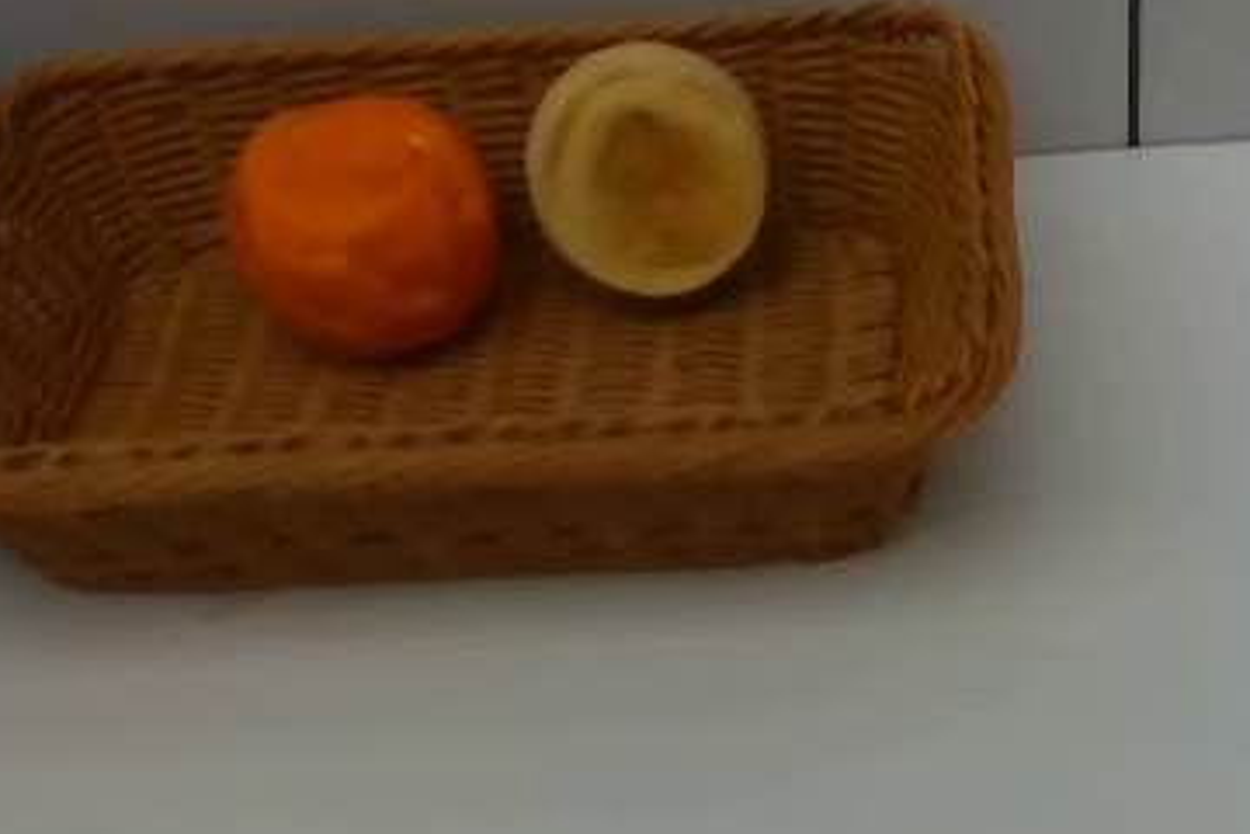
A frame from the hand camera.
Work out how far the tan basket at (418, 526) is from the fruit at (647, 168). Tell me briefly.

Just about 12.4 centimeters.

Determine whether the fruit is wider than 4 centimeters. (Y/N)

Y

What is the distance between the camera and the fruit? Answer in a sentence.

I'd estimate 56.2 centimeters.

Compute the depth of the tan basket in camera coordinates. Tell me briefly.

Estimated at 51.1 centimeters.

